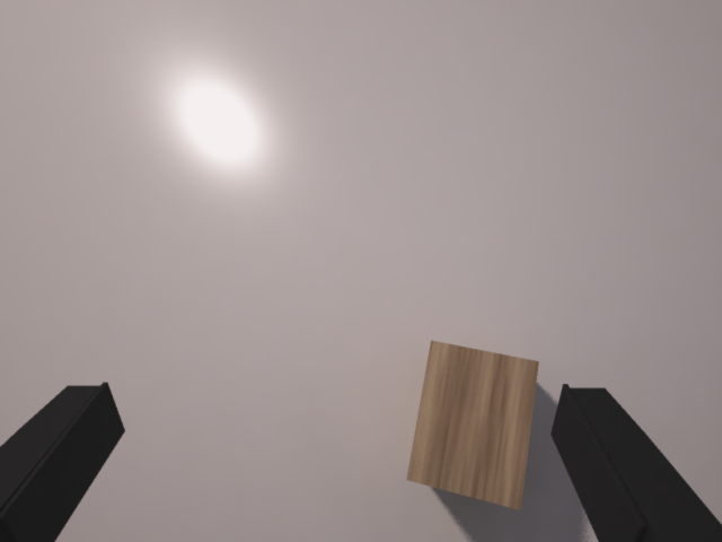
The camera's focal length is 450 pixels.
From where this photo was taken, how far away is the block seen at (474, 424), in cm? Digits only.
13.6
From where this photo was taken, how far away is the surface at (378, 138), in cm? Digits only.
20.2
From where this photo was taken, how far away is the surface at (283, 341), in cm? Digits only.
18.6
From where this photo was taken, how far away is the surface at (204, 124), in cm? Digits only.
22.0
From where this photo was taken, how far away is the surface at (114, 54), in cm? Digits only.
24.2
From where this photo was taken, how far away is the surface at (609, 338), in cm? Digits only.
16.5
